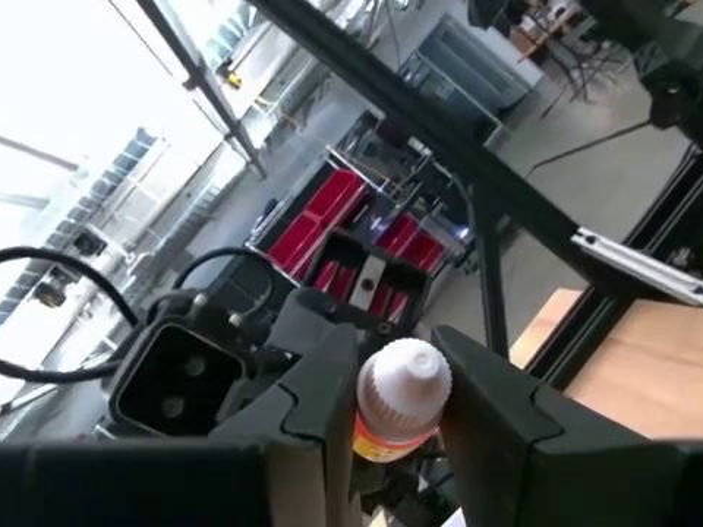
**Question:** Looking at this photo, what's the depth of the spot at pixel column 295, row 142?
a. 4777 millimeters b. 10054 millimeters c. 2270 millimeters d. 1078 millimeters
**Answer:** a

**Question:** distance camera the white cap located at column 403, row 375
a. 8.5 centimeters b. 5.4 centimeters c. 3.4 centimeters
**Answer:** a

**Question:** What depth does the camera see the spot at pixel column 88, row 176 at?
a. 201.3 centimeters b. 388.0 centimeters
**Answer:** b

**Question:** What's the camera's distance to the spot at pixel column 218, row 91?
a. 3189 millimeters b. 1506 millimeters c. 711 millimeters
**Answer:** a

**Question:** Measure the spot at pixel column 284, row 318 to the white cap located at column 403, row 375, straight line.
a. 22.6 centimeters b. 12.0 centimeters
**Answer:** b

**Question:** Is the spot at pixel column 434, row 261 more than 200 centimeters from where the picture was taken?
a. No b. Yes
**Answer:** b

